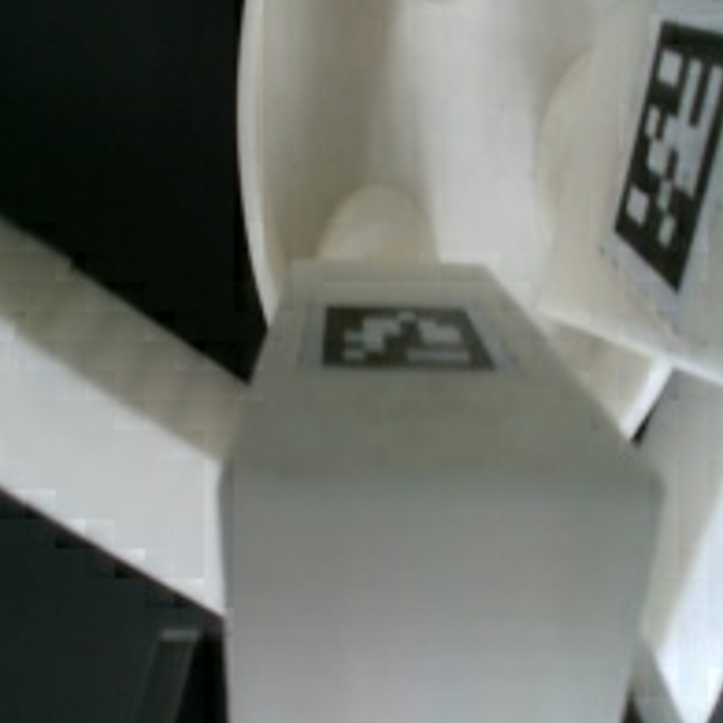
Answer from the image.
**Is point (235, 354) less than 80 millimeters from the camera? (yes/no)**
No

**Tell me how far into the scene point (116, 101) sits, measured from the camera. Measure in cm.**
Depth: 14.0 centimeters.

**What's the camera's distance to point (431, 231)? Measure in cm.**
Estimated at 15.7 centimeters.

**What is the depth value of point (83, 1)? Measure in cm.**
About 13.6 centimeters from the camera.

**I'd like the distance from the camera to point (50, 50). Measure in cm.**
That's 13.7 centimeters.

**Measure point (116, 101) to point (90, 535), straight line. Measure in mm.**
58 millimeters

